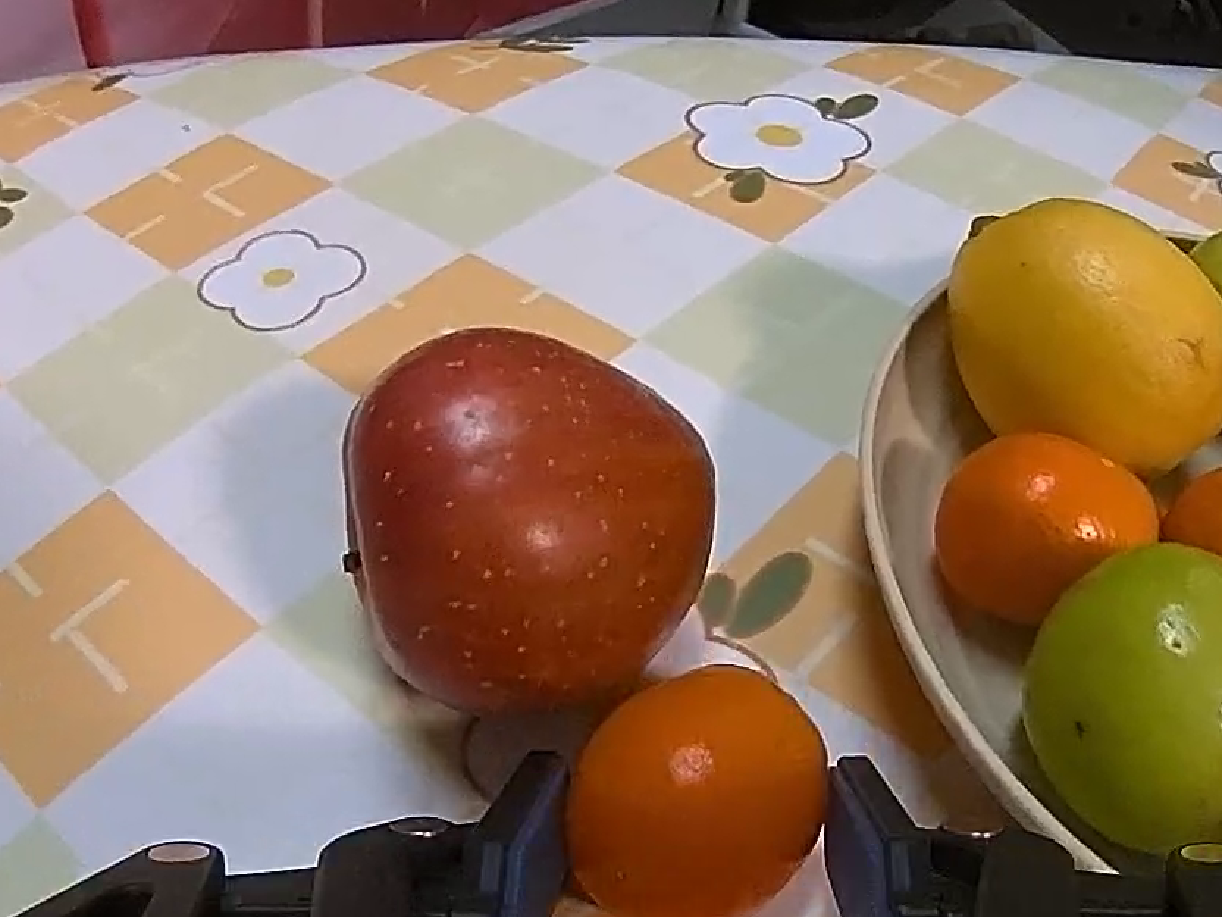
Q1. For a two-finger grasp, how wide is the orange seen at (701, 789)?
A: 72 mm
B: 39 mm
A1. B

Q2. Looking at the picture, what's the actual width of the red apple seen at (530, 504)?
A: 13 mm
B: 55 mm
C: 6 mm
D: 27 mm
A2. B

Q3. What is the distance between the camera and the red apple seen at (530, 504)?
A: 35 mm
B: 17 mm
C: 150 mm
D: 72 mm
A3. C

